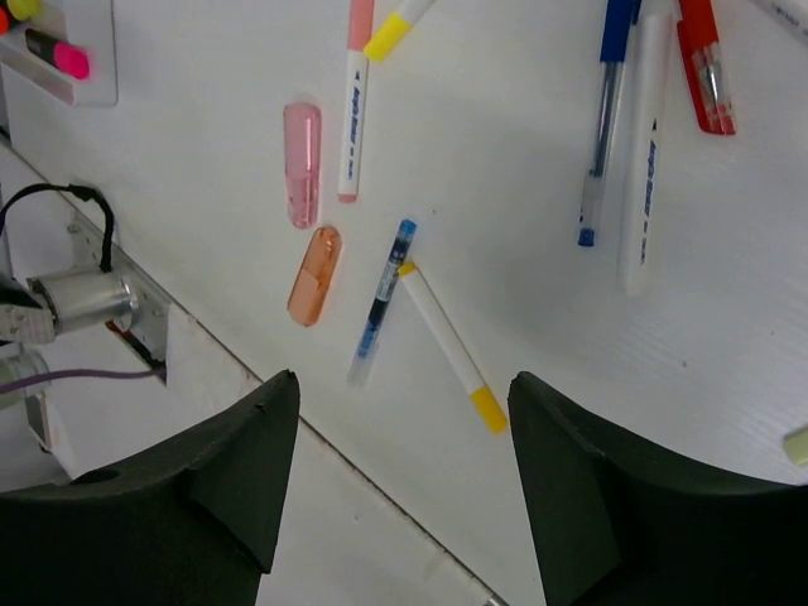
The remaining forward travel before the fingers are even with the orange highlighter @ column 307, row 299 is 171 millimeters.
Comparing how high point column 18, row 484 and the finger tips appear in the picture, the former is lower.
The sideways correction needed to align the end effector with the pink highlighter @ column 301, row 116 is 68 millimeters to the left.
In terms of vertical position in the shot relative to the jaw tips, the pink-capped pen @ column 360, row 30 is further up.
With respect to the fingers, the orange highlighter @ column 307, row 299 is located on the left.
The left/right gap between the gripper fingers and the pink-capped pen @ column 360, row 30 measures 26 millimeters to the left.
